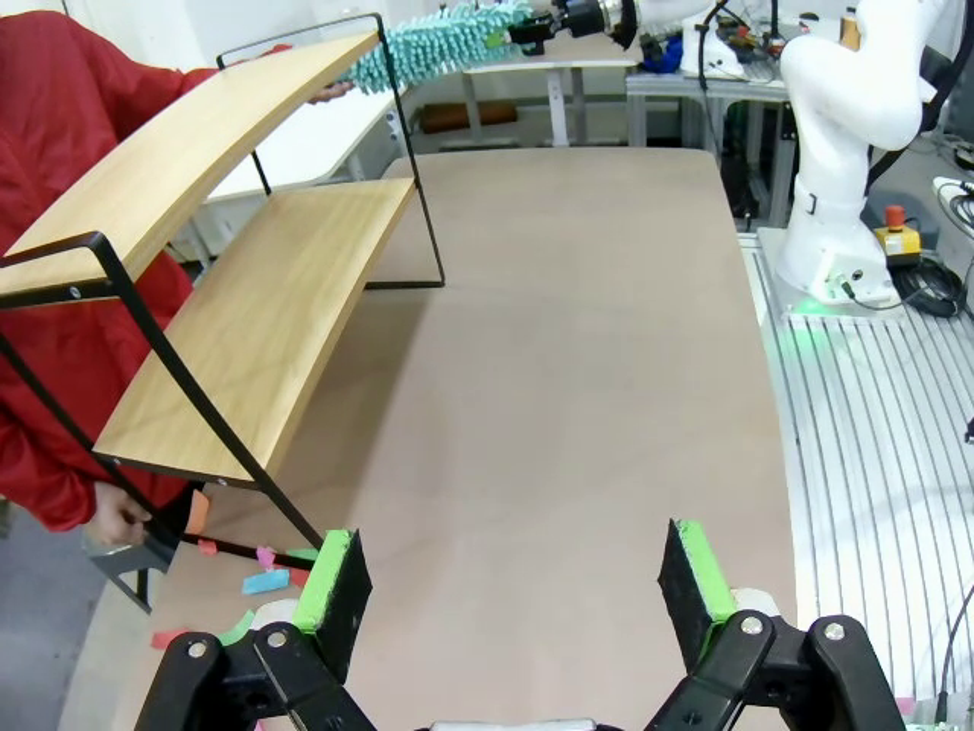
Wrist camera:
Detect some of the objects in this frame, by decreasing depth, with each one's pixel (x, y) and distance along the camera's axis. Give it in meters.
- white table: [563, 54]; 1.678 m
- white table: [318, 139]; 1.185 m
- pink sticky note: [265, 556]; 0.475 m
- blue sticky note: [276, 579]; 0.463 m
- pink sticky note: [160, 640]; 0.425 m

